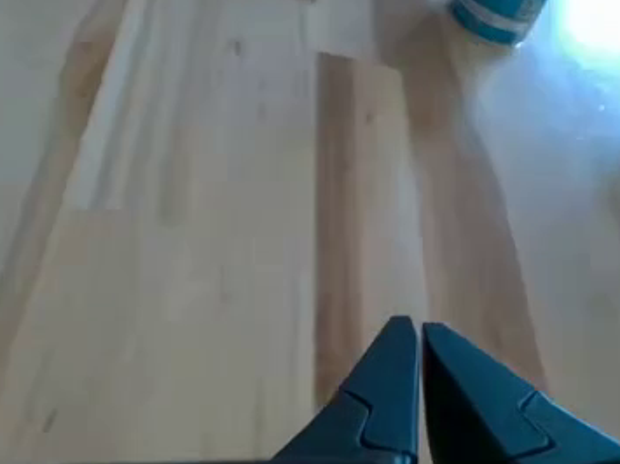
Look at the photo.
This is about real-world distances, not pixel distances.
> Let me check the distance from the point at (187, 264) to the point at (554, 28).
292 millimetres
> Which object has the greater depth, the point at (210, 299) or the point at (495, 192)?
the point at (495, 192)
> How much farther away does the point at (37, 89) sit than the point at (187, 264)?
31 millimetres
> Check which of the point at (589, 177) and the point at (554, 28) is farther from the camera.
the point at (554, 28)
> Where along the depth axis is the point at (327, 98), counting from the camera?
265 millimetres
> Please give distance of the point at (495, 192) from the point at (589, 177).
63 millimetres
